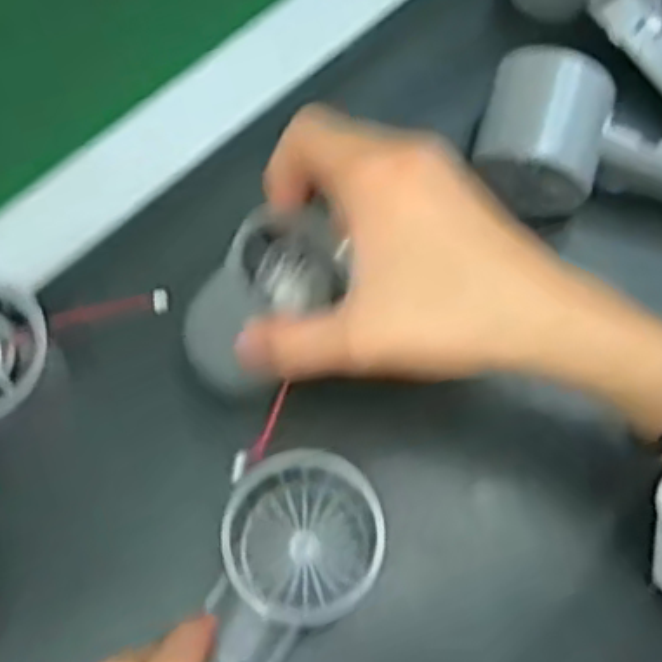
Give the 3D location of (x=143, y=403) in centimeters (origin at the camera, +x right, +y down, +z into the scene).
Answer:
(-8.2, 3.1, 44.0)

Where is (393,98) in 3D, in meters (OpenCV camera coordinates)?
(0.031, -0.117, 0.481)

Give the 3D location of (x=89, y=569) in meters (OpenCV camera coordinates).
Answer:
(-0.101, 0.099, 0.425)

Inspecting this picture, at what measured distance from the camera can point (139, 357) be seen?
44.0 centimetres

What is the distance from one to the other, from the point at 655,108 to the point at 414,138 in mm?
179

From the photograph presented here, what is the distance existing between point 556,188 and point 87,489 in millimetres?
240

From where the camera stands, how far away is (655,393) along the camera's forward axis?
0.322 meters

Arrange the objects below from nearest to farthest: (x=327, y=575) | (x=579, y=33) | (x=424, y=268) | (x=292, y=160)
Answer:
1. (x=424, y=268)
2. (x=292, y=160)
3. (x=327, y=575)
4. (x=579, y=33)

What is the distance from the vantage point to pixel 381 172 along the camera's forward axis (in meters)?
0.325

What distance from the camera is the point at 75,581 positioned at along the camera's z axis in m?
0.422

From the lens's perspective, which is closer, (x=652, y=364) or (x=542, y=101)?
(x=652, y=364)

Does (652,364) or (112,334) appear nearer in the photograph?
(652,364)

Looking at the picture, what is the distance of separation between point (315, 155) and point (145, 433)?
0.163 m

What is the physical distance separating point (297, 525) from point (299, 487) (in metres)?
0.015

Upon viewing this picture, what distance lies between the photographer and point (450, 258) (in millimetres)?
320

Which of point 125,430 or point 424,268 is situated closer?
point 424,268

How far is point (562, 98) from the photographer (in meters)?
0.414

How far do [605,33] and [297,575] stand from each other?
0.288m

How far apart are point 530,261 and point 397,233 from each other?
47 millimetres

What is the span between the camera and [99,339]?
1.421ft

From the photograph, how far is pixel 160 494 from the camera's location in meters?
0.441

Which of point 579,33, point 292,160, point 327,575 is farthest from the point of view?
point 579,33

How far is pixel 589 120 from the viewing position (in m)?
0.415
